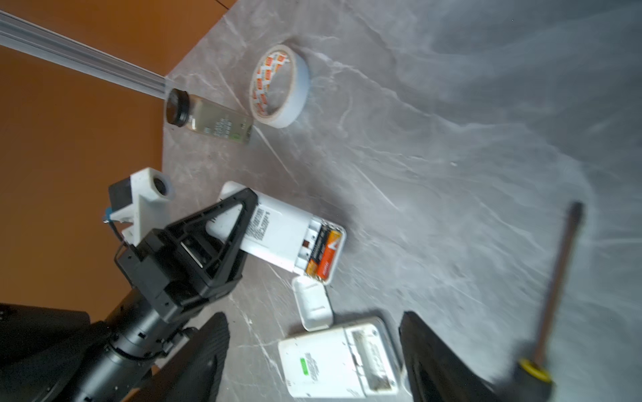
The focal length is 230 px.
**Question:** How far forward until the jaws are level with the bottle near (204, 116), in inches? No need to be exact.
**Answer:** 10 inches

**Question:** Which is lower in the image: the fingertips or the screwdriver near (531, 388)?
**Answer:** the screwdriver near (531, 388)

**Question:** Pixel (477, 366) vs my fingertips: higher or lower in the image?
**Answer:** lower

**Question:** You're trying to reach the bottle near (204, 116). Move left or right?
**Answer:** left

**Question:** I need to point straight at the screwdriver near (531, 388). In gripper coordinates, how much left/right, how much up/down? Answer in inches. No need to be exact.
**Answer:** right 5 inches, down 3 inches

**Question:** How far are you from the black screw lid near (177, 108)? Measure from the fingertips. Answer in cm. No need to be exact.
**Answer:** 29 centimetres

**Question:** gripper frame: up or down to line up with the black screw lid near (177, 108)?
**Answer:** up

